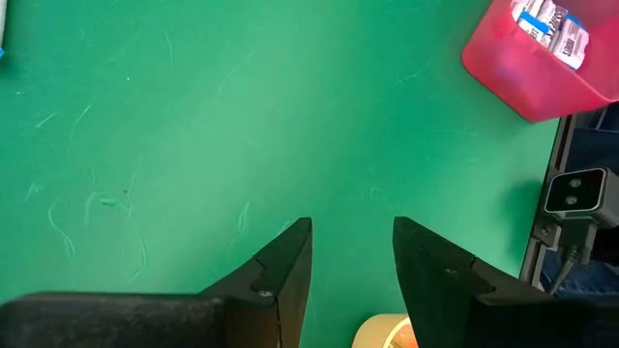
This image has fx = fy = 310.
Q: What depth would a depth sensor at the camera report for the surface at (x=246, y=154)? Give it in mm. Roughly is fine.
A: about 232 mm
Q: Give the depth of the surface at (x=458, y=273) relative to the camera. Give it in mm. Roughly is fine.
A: about 65 mm
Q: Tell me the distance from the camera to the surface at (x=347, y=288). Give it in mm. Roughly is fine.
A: about 229 mm
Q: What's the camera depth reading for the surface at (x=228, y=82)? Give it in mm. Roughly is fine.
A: about 242 mm
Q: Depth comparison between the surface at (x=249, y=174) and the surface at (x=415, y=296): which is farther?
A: the surface at (x=249, y=174)
